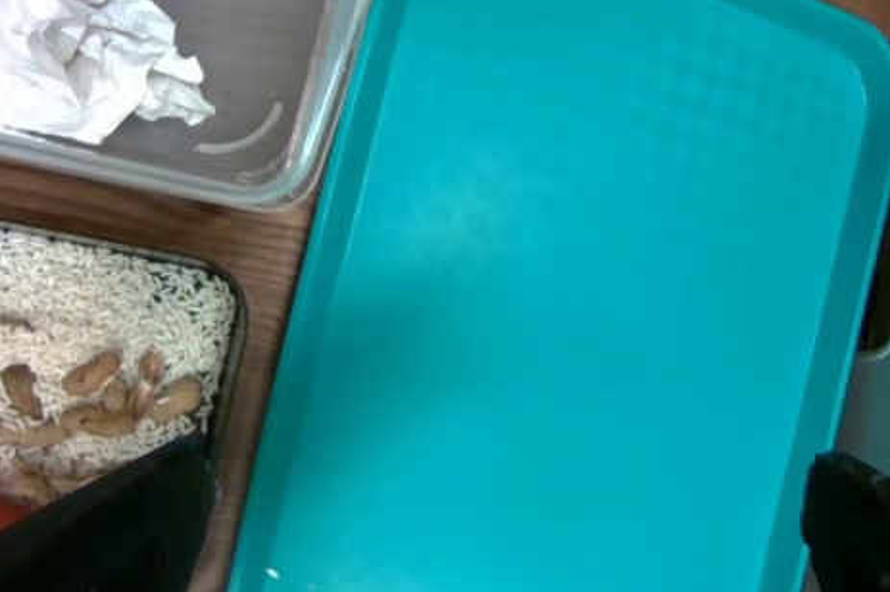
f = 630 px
- the napkin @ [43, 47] side-to-side offset relative to the gripper: Left 0.16 m
- TCP to the napkin along tool axis: 0.15 m
